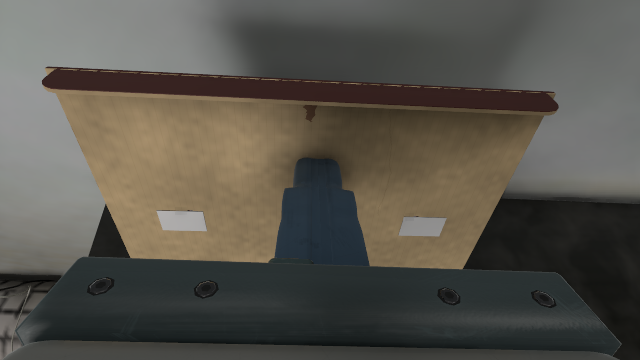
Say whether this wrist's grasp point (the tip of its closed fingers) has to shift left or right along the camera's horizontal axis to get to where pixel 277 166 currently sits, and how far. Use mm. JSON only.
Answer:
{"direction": "left", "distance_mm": 19}

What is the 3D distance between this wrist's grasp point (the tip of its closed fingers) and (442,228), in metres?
0.082

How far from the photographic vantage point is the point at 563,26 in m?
0.208

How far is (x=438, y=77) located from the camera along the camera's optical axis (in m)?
0.248

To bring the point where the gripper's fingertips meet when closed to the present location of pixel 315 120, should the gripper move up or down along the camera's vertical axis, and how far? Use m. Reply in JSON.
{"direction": "up", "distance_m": 0.024}

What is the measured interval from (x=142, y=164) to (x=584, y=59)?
28.4cm

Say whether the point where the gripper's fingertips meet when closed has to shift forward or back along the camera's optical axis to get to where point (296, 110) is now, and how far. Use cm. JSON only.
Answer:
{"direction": "back", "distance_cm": 2.0}

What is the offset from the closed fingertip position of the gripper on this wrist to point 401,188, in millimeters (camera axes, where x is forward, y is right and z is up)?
(9, 43, -6)

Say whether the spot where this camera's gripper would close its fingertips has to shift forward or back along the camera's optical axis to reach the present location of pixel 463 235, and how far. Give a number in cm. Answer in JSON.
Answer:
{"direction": "forward", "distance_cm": 3.3}

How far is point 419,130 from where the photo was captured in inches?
5.95

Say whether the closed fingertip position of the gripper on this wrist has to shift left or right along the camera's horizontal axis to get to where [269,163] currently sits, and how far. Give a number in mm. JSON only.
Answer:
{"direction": "left", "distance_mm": 22}

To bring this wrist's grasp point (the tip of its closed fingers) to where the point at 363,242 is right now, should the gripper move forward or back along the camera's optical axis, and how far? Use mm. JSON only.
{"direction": "back", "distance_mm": 58}

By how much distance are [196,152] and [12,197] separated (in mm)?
461

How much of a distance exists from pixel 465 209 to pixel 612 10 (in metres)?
0.149

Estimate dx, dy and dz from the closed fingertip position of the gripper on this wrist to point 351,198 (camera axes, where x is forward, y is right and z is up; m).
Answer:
(-0.036, 0.014, -0.009)

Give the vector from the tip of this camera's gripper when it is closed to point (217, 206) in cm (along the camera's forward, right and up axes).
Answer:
(1.3, -5.2, -1.6)

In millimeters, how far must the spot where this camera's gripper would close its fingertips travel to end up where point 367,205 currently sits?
35

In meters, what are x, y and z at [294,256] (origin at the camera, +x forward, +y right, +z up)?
(0.097, -0.007, -0.022)

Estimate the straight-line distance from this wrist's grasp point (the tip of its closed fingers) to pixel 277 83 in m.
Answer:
0.050

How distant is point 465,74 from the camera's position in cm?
24.5
